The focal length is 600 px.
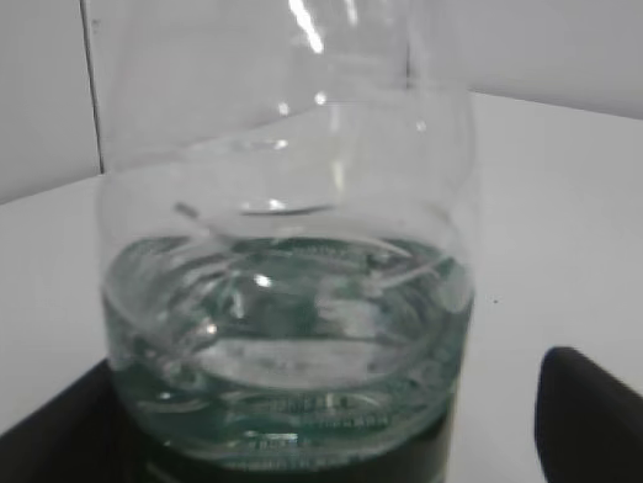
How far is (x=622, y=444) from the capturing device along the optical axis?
3.53 inches

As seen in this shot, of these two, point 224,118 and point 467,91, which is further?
point 467,91

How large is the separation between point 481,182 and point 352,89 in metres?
0.23

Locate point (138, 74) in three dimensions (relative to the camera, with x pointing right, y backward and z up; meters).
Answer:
(-0.122, -0.404, 0.112)

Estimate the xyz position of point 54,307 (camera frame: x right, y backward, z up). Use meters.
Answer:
(-0.111, -0.257, -0.027)

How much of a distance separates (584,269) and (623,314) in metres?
0.04

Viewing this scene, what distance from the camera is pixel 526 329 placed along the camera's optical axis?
251 millimetres

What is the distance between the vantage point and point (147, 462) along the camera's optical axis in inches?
3.51

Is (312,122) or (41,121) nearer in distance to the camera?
(41,121)

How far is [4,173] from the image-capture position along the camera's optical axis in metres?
0.35

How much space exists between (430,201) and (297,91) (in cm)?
21.9

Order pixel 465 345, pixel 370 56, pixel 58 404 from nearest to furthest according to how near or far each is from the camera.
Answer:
1. pixel 58 404
2. pixel 465 345
3. pixel 370 56

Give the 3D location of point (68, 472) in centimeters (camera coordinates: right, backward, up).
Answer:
(-3.7, -9.0, -3.3)

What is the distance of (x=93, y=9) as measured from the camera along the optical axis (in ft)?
1.20

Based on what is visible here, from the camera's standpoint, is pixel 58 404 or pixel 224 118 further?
pixel 224 118

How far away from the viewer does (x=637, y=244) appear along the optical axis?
0.32 metres

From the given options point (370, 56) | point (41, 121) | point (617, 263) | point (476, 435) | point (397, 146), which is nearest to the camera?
point (476, 435)

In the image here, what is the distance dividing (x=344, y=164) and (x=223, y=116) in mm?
117

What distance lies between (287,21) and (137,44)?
15.5cm

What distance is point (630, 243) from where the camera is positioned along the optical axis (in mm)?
322

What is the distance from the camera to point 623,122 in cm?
53.2

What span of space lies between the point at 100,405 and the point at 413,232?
24.8 cm

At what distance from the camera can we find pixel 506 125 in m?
0.52
